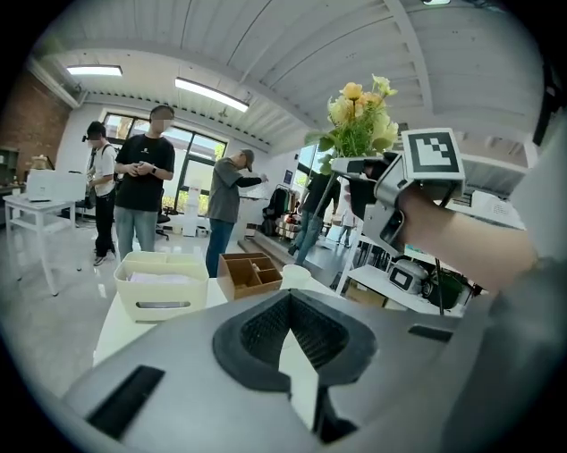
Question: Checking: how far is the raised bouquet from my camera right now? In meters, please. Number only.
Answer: 0.179

